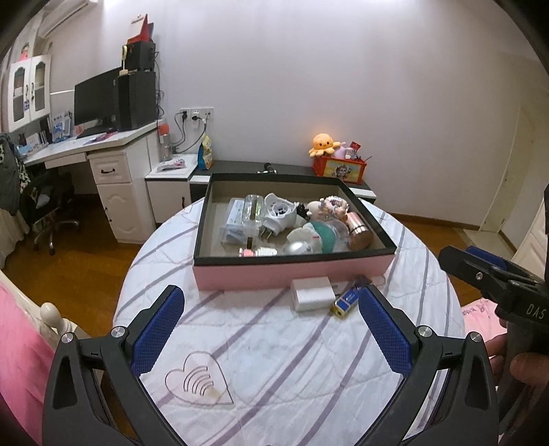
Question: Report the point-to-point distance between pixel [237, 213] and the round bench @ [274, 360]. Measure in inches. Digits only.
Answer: 8.8

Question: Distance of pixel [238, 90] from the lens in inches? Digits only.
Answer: 45.8

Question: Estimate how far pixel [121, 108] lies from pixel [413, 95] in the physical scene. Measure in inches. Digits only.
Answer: 78.9

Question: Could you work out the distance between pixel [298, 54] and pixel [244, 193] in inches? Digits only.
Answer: 47.5

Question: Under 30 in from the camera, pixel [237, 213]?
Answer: yes

